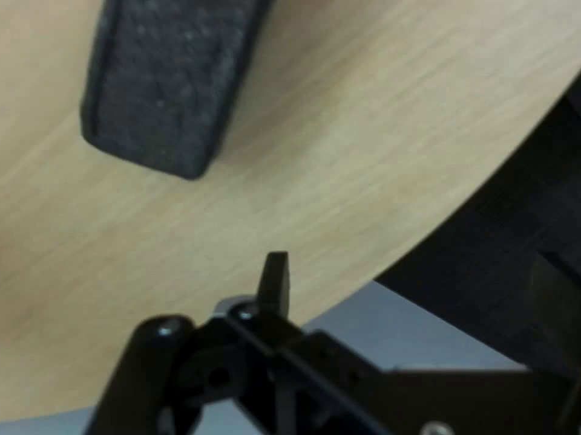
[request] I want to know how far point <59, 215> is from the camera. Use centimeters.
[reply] 21.6 centimetres
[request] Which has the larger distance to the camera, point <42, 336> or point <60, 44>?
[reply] Point <42, 336>
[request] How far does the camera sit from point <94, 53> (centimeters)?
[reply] 16.6 centimetres
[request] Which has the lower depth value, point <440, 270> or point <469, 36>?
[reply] Point <469, 36>
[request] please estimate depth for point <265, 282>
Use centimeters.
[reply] 13.4 centimetres
